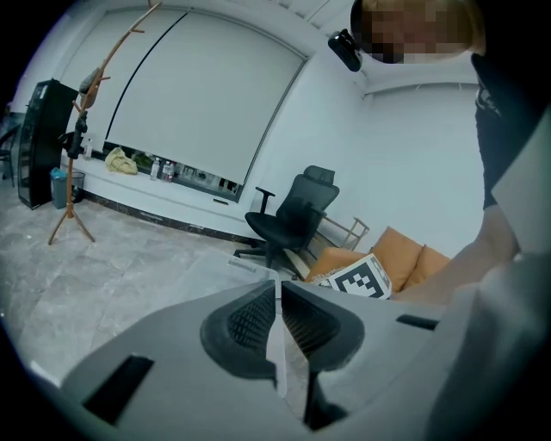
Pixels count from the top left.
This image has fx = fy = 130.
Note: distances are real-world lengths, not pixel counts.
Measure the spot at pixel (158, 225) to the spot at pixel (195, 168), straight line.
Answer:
~67.8 cm
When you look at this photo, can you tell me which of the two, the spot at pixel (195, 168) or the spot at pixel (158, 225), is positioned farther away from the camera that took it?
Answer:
the spot at pixel (195, 168)
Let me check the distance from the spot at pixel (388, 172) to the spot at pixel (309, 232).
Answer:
~106.1 cm
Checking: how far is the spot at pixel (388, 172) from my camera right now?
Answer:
~105.7 cm
